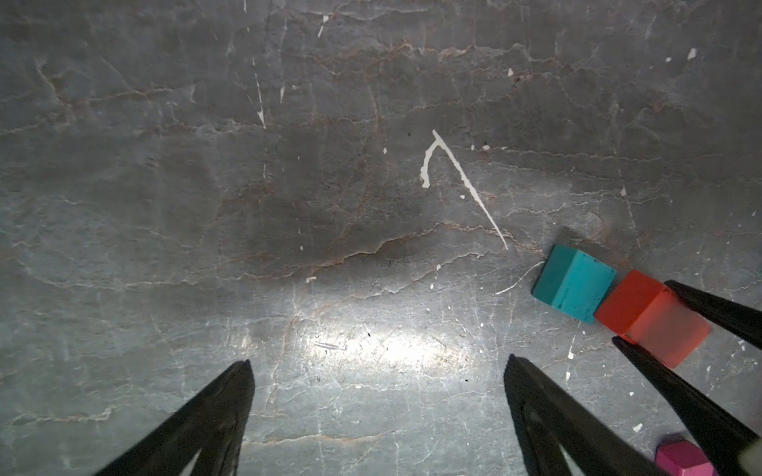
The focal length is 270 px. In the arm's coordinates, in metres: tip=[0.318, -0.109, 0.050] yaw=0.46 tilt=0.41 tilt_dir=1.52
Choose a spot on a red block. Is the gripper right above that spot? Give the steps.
Red block: pixel (641, 311)
Where the gripper would land: (363, 327)
Error right in the picture: about 0.133 m
Error up in the picture: about 0.008 m
Picture right, in the arm's axes = (cos(yaw), sin(yaw)) = (cos(0.46), sin(0.46)) = (0.896, 0.444)
Picture up, in the arm's axes = (-sin(yaw), cos(yaw)) = (-0.444, 0.896)
Move = error right * picture right + error up * picture up = 0.133 * (0.896, 0.444) + 0.008 * (-0.444, 0.896) = (0.116, 0.066) m
Target = tip + move = (0.318, -0.109) + (0.116, 0.066) = (0.434, -0.043) m
Length of the move = sqrt(0.116^2 + 0.066^2) = 0.133 m
Lined up (within 0.02 m)? 0.133 >= 0.02, so no
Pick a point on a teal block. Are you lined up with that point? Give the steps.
Teal block: pixel (575, 280)
Where the gripper would land: (363, 327)
Error right in the picture: about 0.105 m
Error up in the picture: about 0.021 m
Picture right, in the arm's axes = (cos(yaw), sin(yaw)) = (cos(0.46), sin(0.46)) = (0.896, 0.444)
Picture up, in the arm's axes = (-sin(yaw), cos(yaw)) = (-0.444, 0.896)
Move = error right * picture right + error up * picture up = 0.105 * (0.896, 0.444) + 0.021 * (-0.444, 0.896) = (0.085, 0.065) m
Target = tip + move = (0.318, -0.109) + (0.085, 0.065) = (0.403, -0.044) m
Length of the move = sqrt(0.085^2 + 0.065^2) = 0.107 m
Lined up (within 0.02 m)? 0.107 >= 0.02, so no
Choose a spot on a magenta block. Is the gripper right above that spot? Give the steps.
Magenta block: pixel (681, 458)
Where the gripper would land: (363, 327)
Error right in the picture: about 0.212 m
Error up in the picture: about -0.105 m
Picture right, in the arm's axes = (cos(yaw), sin(yaw)) = (cos(0.46), sin(0.46)) = (0.896, 0.444)
Picture up, in the arm's axes = (-sin(yaw), cos(yaw)) = (-0.444, 0.896)
Move = error right * picture right + error up * picture up = 0.212 * (0.896, 0.444) + (-0.105) * (-0.444, 0.896) = (0.237, 0.000) m
Target = tip + move = (0.318, -0.109) + (0.237, 0.000) = (0.555, -0.109) m
Length of the move = sqrt(0.237^2 + 0.000^2) = 0.237 m
Lined up (within 0.02 m)? 0.237 >= 0.02, so no
